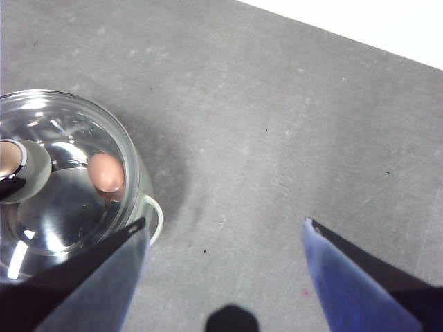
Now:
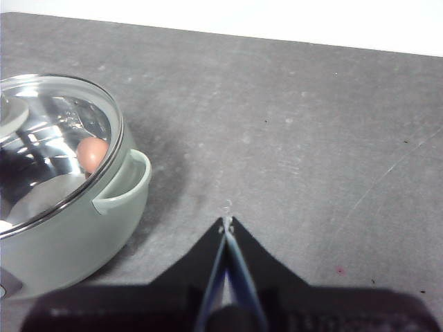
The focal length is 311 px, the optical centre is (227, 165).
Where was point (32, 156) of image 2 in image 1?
hidden
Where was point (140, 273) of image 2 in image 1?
[143, 279]
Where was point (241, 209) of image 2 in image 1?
[233, 227]
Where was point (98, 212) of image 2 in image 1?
hidden
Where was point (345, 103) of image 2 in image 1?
[344, 119]
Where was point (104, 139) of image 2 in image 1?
[115, 159]
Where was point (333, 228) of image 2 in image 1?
hidden
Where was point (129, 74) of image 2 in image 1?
[131, 45]
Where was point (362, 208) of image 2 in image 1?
hidden
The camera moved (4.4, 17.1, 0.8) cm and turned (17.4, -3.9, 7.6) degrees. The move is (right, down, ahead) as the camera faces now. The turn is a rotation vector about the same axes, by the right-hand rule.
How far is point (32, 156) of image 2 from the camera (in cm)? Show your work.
Same point in image 1: hidden, so can't triangulate
Depth by eye ≈ 42.7 cm
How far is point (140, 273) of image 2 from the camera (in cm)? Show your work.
Same point in image 1: (143, 279)
Lens distortion: small
Corrected for the turn = (143, 279) rotated by (-17.4, 3.9, -7.6) degrees = (177, 412)
Shift in y = 412 - 273 = 139 px
Pixels from centre = 412 - 165 = 247 px
Depth = (focal length · move down - pixels from centre · move ahead) / shift = (311 · 17.1 - 247 · 0.8) / 139 = (5318.1 - 197.6) / 139 = 5120.5 / 139 = 36.8 cm
